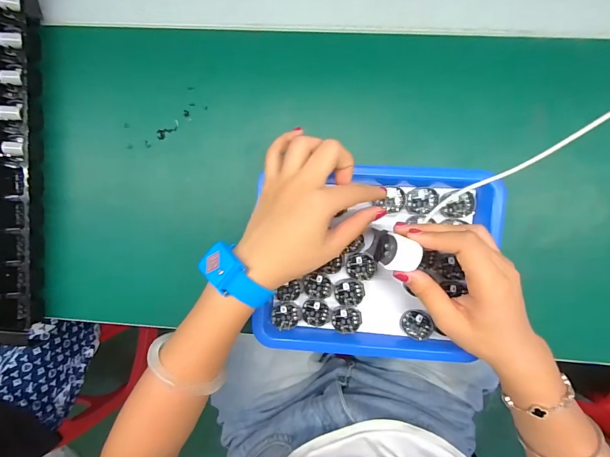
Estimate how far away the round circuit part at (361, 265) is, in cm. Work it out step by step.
Endpoints: (345, 267), (377, 267)
Real size ≈ 3.0 cm
Apparent size = 377 − 345 = 32 px
Focal length ≈ 350 px
Depth = focal length × real size / apparent size = 350 × 3.0 / 32 = 32.8 cm
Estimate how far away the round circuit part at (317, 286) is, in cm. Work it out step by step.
Endpoints: (303, 286), (332, 286)
Real size ≈ 2.8 cm
Apparent size = 332 − 303 = 29 px
Depth = focal length × real size / apparent size = 350 × 2.8 / 29 = 33.8 cm
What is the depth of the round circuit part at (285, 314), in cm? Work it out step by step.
Endpoints: (271, 316), (300, 316)
Real size ≈ 2.9 cm
Apparent size = 300 − 271 = 29 px
Depth = focal length × real size / apparent size = 350 × 2.9 / 29 = 35.0 cm
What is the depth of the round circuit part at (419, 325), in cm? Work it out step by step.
Endpoints: (400, 325), (434, 325)
Real size ≈ 3.2 cm
Apparent size = 434 − 400 = 34 px
Depth = focal length × real size / apparent size = 350 × 3.2 / 34 = 32.9 cm
